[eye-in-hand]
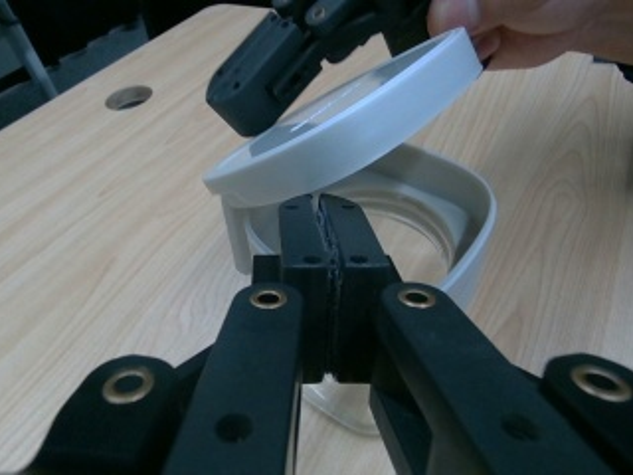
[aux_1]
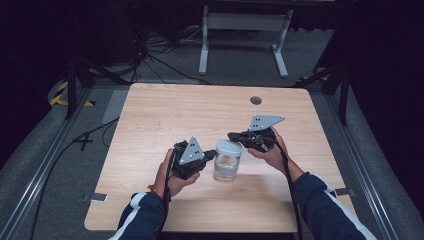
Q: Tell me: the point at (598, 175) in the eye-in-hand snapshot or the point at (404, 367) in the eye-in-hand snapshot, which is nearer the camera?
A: point at (404, 367) in the eye-in-hand snapshot
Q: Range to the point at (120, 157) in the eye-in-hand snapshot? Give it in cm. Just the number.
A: 36.0
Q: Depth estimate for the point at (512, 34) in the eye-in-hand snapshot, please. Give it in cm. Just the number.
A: 19.2
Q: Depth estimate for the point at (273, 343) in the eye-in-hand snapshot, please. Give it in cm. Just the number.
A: 6.5
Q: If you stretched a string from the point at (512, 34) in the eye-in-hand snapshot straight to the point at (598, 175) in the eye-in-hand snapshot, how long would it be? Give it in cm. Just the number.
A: 16.1
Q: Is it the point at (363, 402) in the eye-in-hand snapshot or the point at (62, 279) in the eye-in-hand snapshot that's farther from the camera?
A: point at (62, 279) in the eye-in-hand snapshot
